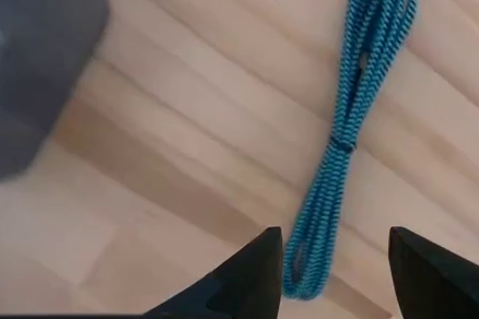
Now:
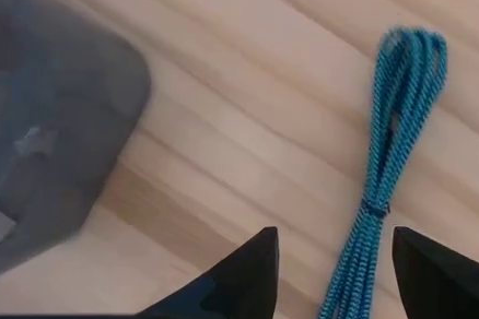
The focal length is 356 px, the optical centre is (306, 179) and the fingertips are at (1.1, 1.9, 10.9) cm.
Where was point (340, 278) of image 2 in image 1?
[305, 217]
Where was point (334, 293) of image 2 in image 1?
[299, 232]
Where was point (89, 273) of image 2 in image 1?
[37, 215]
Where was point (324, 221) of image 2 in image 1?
[288, 156]
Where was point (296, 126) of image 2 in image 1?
[264, 59]
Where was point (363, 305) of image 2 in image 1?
[327, 242]
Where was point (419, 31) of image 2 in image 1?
out of view
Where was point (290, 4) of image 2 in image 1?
out of view
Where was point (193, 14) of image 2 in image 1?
out of view
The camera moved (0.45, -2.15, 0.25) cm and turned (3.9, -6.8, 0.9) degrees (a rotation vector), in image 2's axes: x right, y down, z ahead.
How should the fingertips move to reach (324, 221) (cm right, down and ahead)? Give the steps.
In image 1: (288, 156)
Lens distortion: small
Corrected for the turn = (288, 156) rotated by (-3.9, 6.8, -0.9) degrees = (330, 180)
Shift in y = 180 − 221 = -41 px
Pixels from centre = 180 − 179 = 1 px
Depth = (focal length × move down − pixels from centre × move ahead) / shift = (356 × (-2.15) − 1 × 0.25) / (-41) = (-765.4 − 0.25) / (-41) = -765.65 / (-41) = 18.7 cm
Right of the camera = (x − centre x) × depth / focal length = (324 − 306) × 18.7 / 356 = 0.9 cm
Down from the camera = (y − centre y) × depth / focal length = (221 − 179) × 18.7 / 356 = 2.2 cm
From the fingertips = (right, down, depth) − fingertips = (0.9, 2.2, 18.7) − (1.1, 1.9, 10.9) = (-0.2, 0.3, 7.8) cm
Would closing now pinch that exact spot? no
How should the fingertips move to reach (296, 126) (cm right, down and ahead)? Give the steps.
In image 1: (264, 59)
Lens distortion: small
Corrected for the turn = (264, 59) rotated by (-3.9, 6.8, -0.9) degrees = (305, 87)
Shift in y = 87 − 126 = -39 px
Pixels from centre = 87 − 179 = -92 px
Depth = (focal length × move down − pixels from centre × move ahead) / shift = (356 × (-2.15) − (-92) × 0.25) / (-39) = (-765.4 − (-23)) / (-39) = -742.4 / (-39) = 19.0 cm
Right of the camera = (x − centre x) × depth / focal length = (296 − 306) × 19.0 / 356 = -0.5 cm
Down from the camera = (y − centre y) × depth / focal length = (126 − 179) × 19.0 / 356 = -2.8 cm
From the fingertips = (right, down, depth) − fingertips = (-0.5, -2.8, 19.0) − (1.1, 1.9, 10.9) = (-1.6, -4.7, 8.1) cm
Would closing now pinch that exact spot? no
